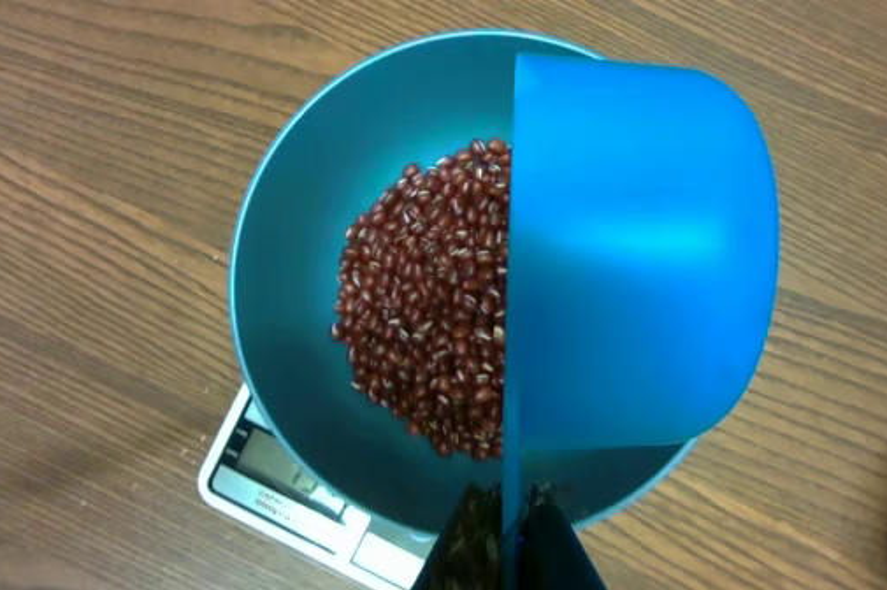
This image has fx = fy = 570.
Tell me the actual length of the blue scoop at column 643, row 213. 74 millimeters.
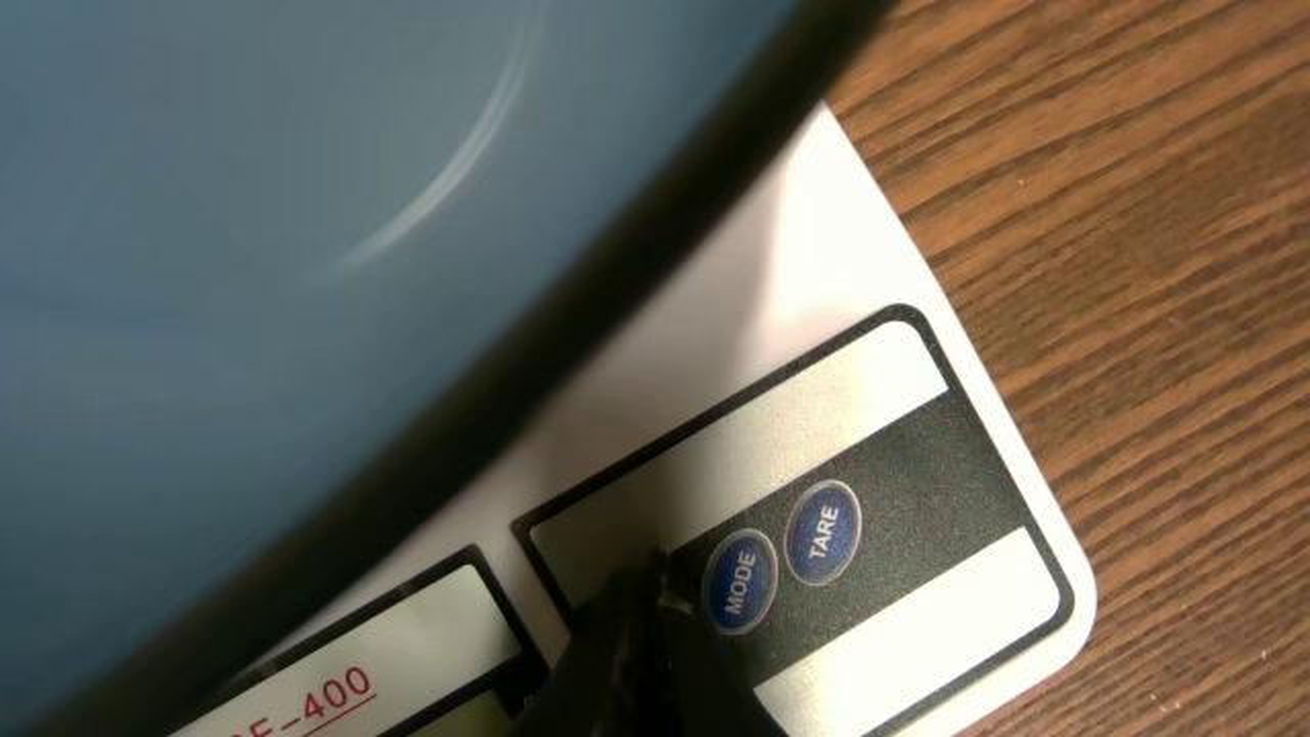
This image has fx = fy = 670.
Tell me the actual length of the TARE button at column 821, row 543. 16 millimeters.
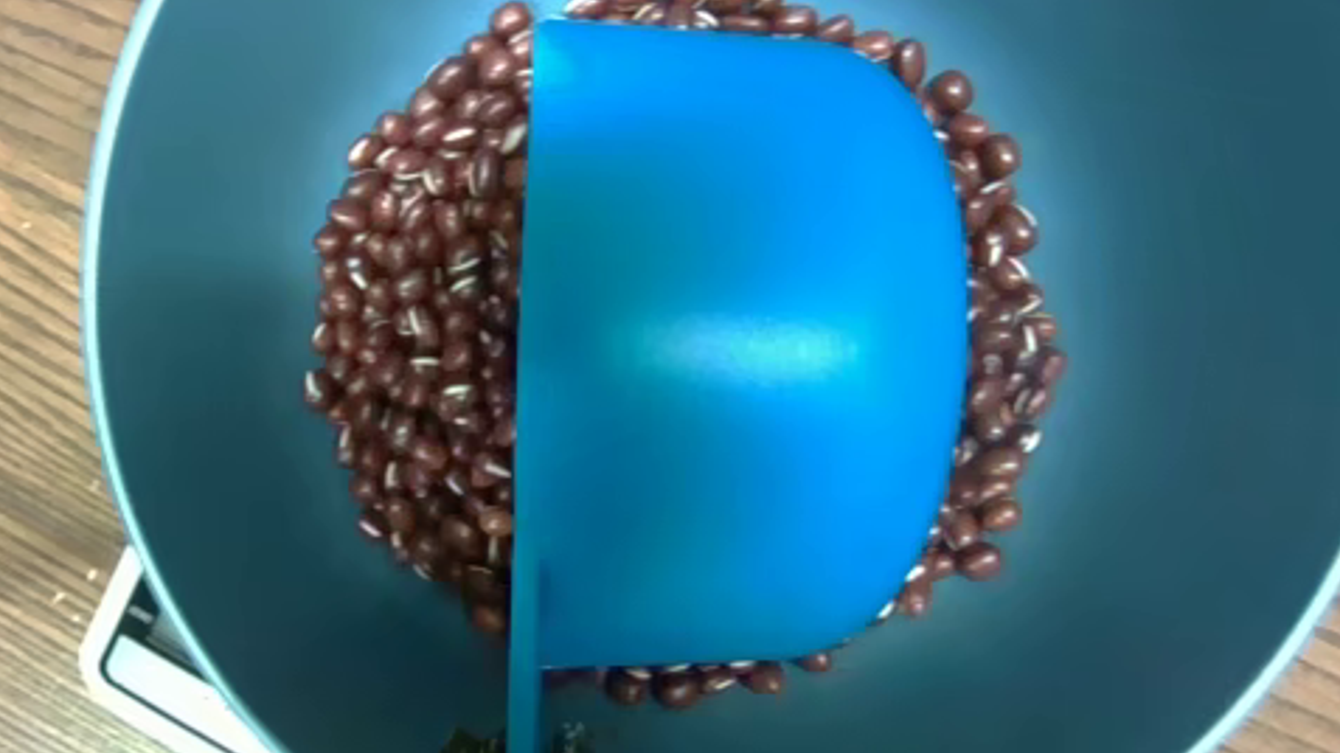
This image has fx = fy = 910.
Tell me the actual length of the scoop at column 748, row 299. 78 millimeters.
